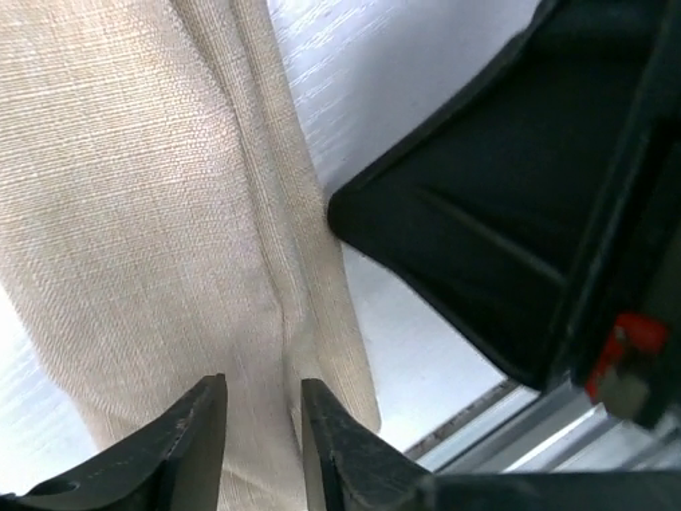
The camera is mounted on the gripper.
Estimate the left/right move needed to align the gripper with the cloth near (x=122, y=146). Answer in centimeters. To line the gripper up with the cloth near (x=122, y=146), it needs to move 3.8 cm to the left.
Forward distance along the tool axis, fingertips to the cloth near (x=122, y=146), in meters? The forward distance from the fingertips along the gripper's pointing direction to the cloth near (x=122, y=146) is 0.048 m.
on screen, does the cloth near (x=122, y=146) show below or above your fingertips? In the frame, the cloth near (x=122, y=146) is above the fingertips.
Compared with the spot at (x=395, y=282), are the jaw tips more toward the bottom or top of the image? The jaw tips are closer to the bottom edge than the spot at (x=395, y=282).
